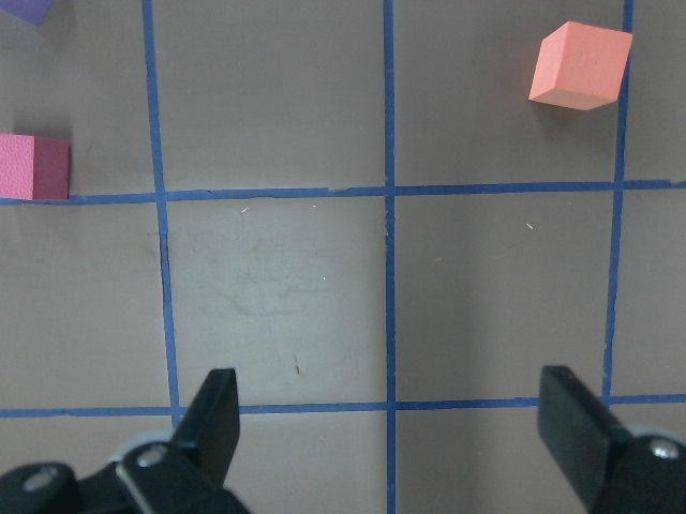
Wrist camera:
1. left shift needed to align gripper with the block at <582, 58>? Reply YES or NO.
NO.
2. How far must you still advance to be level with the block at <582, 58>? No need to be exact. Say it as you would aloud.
Thirteen inches.
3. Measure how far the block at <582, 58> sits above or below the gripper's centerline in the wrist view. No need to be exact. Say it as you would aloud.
Up: six inches.
